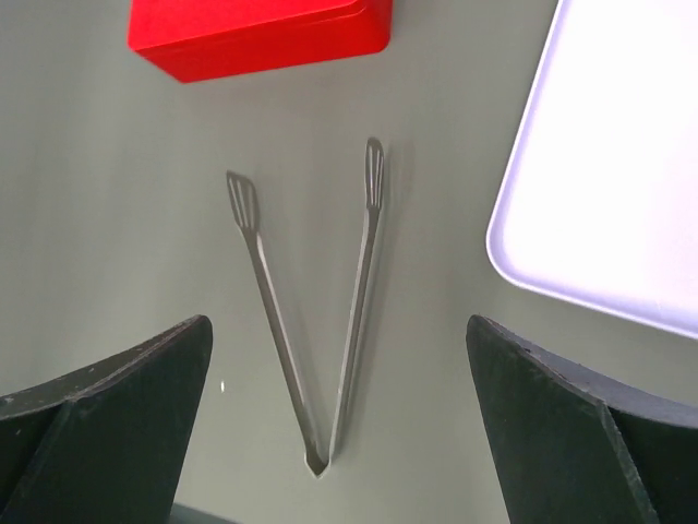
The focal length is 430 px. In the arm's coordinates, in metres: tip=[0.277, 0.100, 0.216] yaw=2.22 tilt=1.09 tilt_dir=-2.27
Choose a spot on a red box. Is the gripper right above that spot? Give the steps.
Red box: pixel (194, 38)
Where the gripper would land: (441, 333)
Gap right in the picture ≈ -0.201 m
Gap up in the picture ≈ 0.262 m
Picture right, in the arm's axes = (cos(yaw), sin(yaw)) = (cos(2.22), sin(2.22)) = (-0.605, 0.797)
Picture up, in the arm's axes = (-sin(yaw), cos(yaw)) = (-0.797, -0.605)
Move = gap right · picture right + gap up · picture up = -0.201 · (-0.605, 0.797) + 0.262 · (-0.797, -0.605) = (-0.087, -0.319) m
New position = tip + move = (0.277, 0.100) + (-0.087, -0.319) = (0.190, -0.219) m
Distance to move = √((-0.087)² + (-0.319)²) = 0.331 m
Lined up (within 0.02 m)? 0.331 ≥ 0.02, so no
